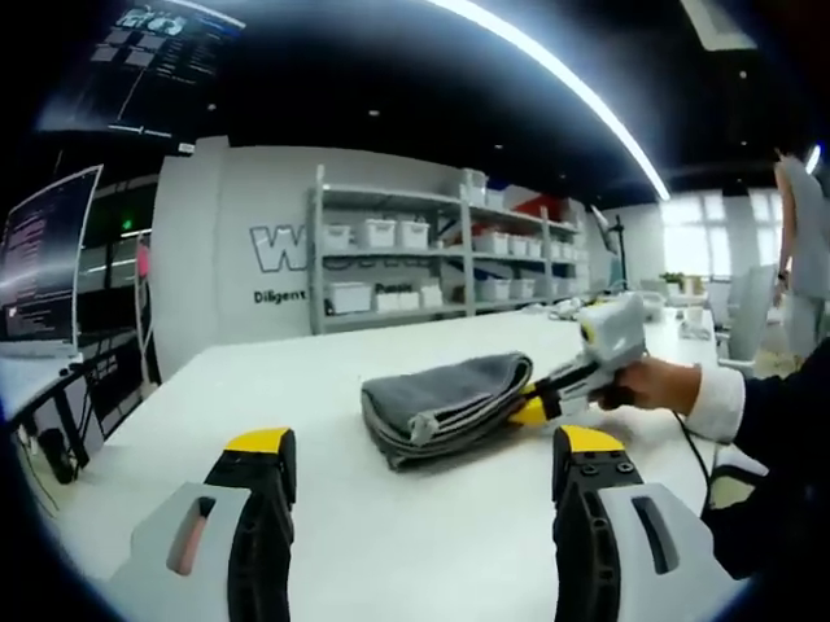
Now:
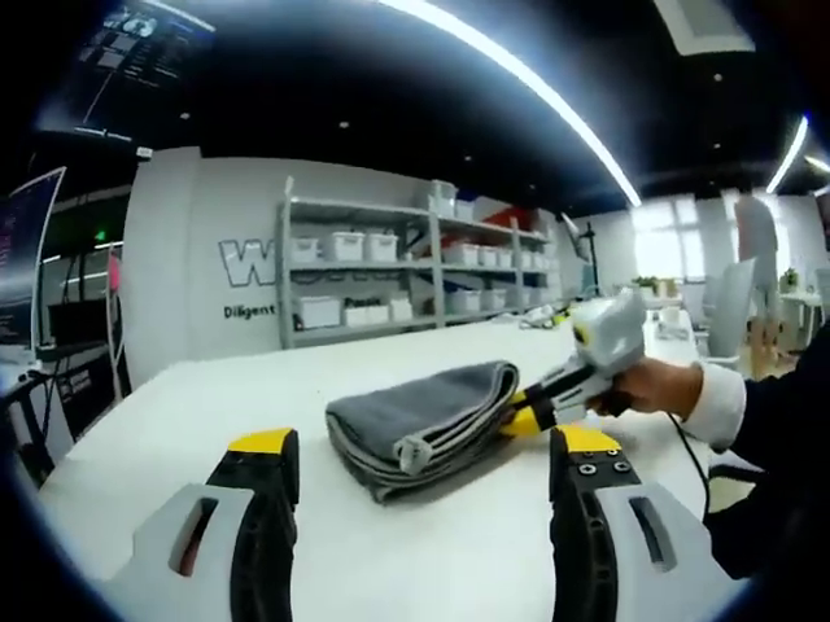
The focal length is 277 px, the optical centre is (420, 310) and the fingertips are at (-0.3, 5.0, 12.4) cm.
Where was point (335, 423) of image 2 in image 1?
[367, 399]
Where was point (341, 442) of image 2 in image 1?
[370, 416]
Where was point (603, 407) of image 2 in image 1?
[606, 401]
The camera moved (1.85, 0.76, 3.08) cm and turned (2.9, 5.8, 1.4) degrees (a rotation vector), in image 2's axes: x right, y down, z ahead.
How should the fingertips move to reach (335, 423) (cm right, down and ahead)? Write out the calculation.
Same point in image 1: (367, 399)
Lens distortion: too large to triangulate
Depth: about 26.6 cm
Right of the camera: about -9.0 cm
Down from the camera: about 12.0 cm
Offset = (right, down, depth) - fingertips = (-9.0, 12.0, 26.6) - (-0.3, 5.0, 12.4) = (-8.7, 7.0, 14.2) cm
Between the fingers? no
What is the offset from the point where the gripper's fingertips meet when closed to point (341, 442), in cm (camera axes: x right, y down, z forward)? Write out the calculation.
Same point in image 1: (370, 416)
Lens distortion: too large to triangulate
Depth: about 25.1 cm
Right of the camera: about -8.0 cm
Down from the camera: about 13.5 cm
Offset = (right, down, depth) - fingertips = (-8.0, 13.5, 25.1) - (-0.3, 5.0, 12.4) = (-7.7, 8.5, 12.7) cm
Between the fingers? no
